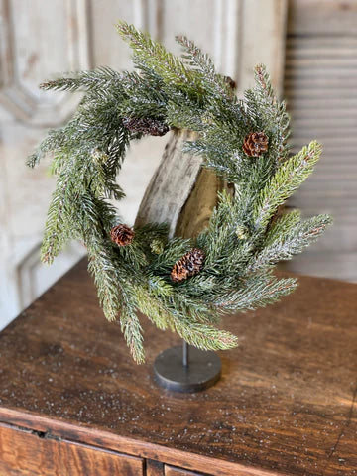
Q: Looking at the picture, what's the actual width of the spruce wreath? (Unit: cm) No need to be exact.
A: 37
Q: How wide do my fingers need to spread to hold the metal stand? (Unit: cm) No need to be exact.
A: 8
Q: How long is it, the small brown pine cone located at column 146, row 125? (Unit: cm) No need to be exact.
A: 5
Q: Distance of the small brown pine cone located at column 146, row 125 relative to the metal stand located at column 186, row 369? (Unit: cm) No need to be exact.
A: 31
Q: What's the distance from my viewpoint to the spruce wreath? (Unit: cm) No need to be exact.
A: 95
